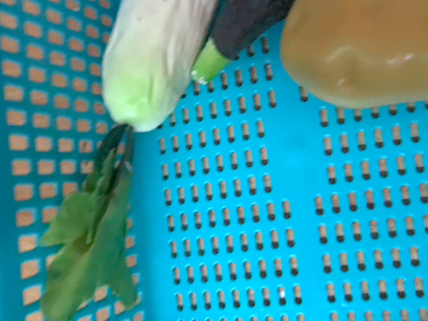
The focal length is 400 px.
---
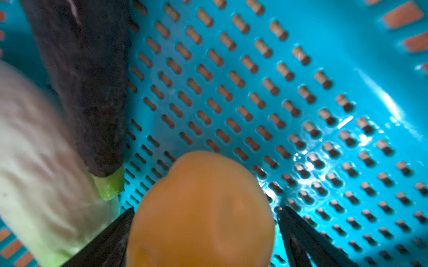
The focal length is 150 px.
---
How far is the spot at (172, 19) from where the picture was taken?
7.7 centimeters
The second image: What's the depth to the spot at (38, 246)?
8.1 centimeters
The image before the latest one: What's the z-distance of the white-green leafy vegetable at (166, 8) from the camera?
20.4 centimeters
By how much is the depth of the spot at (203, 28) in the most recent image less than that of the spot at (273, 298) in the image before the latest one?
15.4 centimeters
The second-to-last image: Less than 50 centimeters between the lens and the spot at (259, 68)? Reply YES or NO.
YES
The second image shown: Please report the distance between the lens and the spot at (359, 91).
6.9 centimeters
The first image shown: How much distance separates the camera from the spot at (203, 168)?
24.3 centimeters
